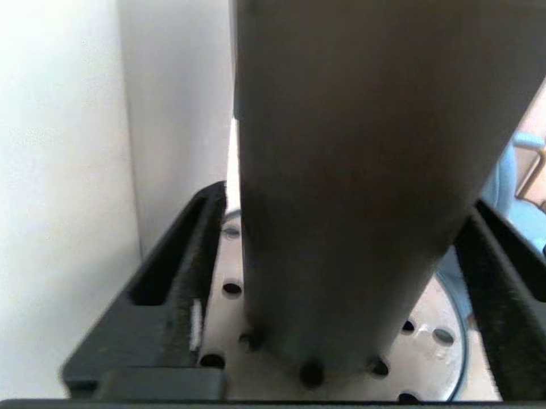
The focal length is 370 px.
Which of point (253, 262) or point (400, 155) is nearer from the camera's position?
point (400, 155)

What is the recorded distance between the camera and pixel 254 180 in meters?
0.092

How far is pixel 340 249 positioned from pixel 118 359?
0.170ft

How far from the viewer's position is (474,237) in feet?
0.326

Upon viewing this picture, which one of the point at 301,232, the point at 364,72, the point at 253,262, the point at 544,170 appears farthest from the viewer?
the point at 544,170

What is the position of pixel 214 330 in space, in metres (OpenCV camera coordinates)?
(-0.021, 0.045, 0.135)

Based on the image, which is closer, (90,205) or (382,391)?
(90,205)

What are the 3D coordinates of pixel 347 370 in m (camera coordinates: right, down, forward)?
(0.025, 0.056, 0.123)

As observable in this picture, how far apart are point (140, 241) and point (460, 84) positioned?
97 millimetres

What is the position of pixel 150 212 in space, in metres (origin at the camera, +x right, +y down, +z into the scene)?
(-0.037, 0.002, 0.117)

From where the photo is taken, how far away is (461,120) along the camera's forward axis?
0.066 m

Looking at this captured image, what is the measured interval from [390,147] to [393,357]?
0.094 meters

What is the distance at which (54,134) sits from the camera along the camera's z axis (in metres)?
0.083

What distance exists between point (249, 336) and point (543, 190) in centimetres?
125.6

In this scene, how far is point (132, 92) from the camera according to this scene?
0.094 metres

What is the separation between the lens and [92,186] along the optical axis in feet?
0.312

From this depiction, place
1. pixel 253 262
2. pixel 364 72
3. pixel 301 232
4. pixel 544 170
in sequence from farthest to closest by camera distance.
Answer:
pixel 544 170 > pixel 253 262 > pixel 301 232 > pixel 364 72

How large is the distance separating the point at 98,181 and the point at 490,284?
0.335 feet

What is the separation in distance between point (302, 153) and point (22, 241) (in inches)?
2.73

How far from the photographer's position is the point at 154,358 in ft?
0.233

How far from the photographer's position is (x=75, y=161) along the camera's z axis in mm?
89

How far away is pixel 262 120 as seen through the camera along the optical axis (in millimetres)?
80

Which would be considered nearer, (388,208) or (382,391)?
(388,208)
